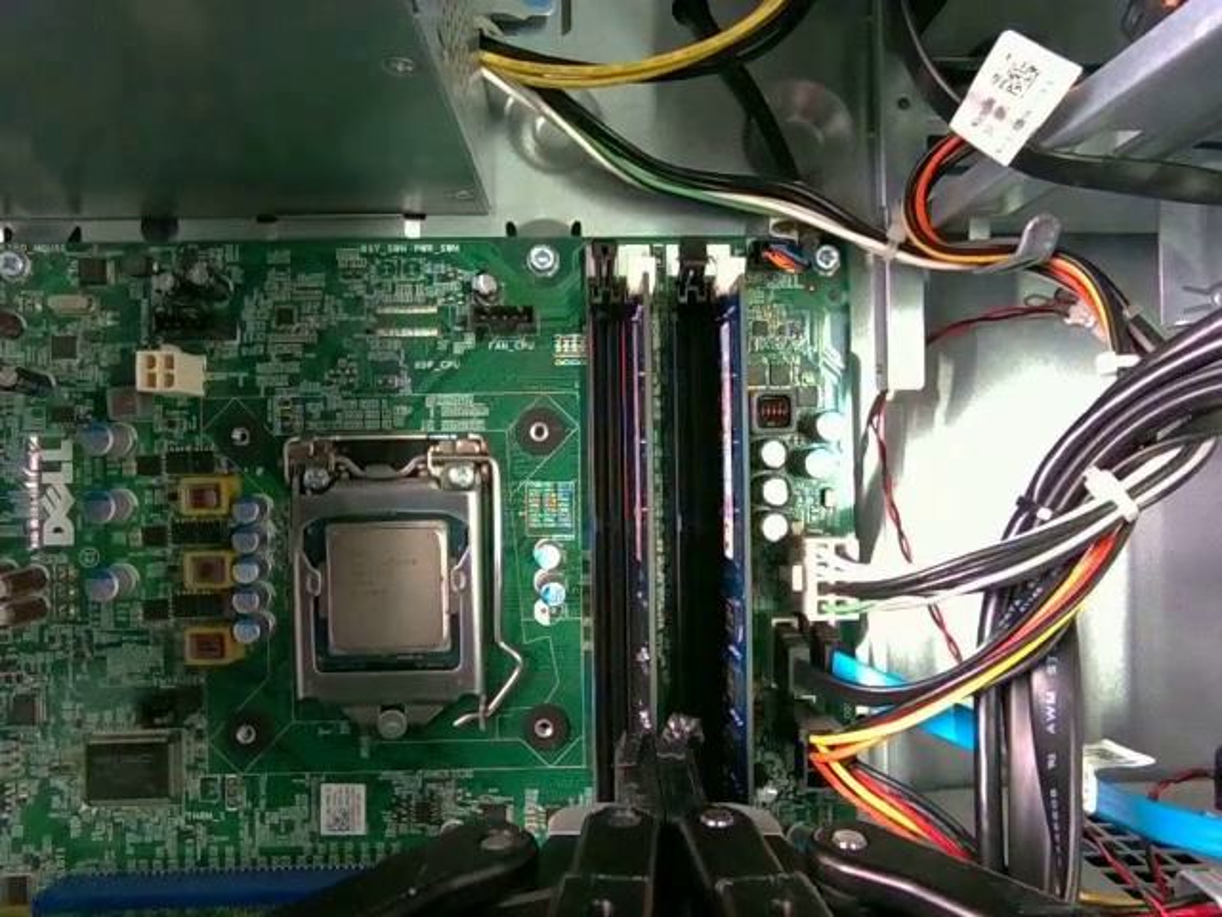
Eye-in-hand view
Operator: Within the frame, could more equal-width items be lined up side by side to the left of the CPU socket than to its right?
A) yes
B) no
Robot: B) no
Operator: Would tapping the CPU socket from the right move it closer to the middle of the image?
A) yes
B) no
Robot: B) no
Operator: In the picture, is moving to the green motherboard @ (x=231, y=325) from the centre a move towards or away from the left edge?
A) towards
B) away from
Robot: A) towards
